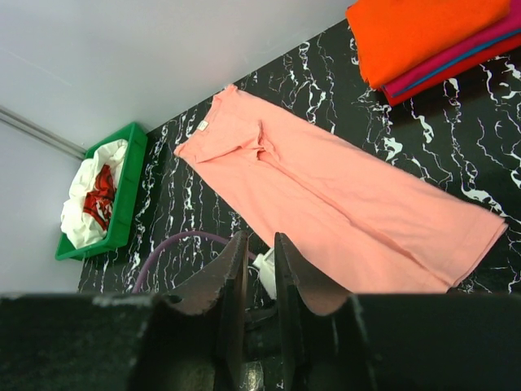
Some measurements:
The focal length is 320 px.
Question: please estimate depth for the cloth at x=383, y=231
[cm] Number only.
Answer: 44.9

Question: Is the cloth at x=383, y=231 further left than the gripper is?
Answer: no

